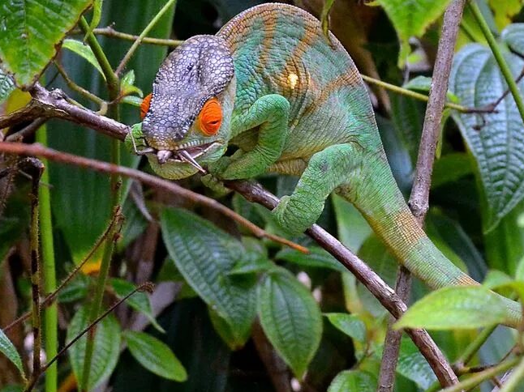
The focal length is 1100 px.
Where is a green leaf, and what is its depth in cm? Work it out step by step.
Location: (501, 126)
Endpoints: (485, 47), (516, 204)
Size in the image = √((516 − 485)² + (204 − 47)²) = 160 px
Actual size ≈ 9.0 cm
Depth = focal length × actual size / size in the image = 1100 × 9.0 / 160 = 61.9 cm
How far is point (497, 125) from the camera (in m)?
0.615
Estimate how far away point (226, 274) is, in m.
0.592
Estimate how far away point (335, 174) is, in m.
0.513
